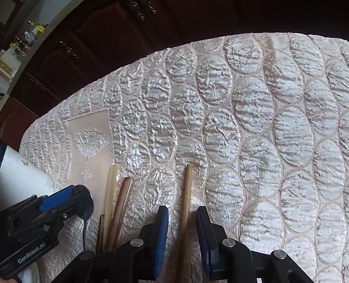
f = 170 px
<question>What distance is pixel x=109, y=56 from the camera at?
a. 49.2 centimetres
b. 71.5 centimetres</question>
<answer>b.</answer>
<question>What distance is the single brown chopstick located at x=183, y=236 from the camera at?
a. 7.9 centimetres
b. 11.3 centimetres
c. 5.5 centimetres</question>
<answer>b.</answer>
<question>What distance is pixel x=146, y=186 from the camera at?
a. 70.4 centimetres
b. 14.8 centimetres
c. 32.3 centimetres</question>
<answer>b.</answer>
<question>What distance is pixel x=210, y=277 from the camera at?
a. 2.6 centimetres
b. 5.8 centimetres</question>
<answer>b.</answer>
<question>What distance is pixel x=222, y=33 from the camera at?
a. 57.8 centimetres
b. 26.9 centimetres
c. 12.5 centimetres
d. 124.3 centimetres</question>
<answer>a.</answer>
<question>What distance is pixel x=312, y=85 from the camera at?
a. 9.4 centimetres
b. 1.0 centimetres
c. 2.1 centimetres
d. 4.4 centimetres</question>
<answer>a.</answer>
